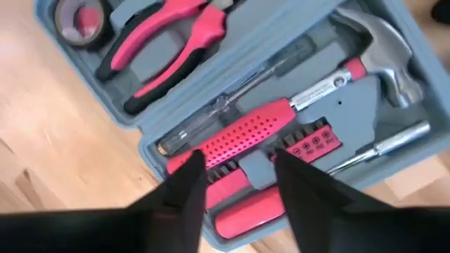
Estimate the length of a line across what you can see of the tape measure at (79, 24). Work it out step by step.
True size ≈ 4.6 cm
Edge pixels: (55, 24), (110, 24)
Apparent size = 110 − 55 = 55 px
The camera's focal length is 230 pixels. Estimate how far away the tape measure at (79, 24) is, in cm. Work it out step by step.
Distance from the camera = focal length × true size ÷ apparent size = 230 × 4.6 ÷ 55 = 19.2 cm
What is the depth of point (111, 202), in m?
0.240
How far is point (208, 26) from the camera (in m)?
0.164
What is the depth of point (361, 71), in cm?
15.5
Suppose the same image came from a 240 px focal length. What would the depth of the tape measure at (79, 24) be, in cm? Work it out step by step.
Distance from the camera = focal length × true size ÷ apparent size = 240 × 4.6 ÷ 55 = 20.1 cm
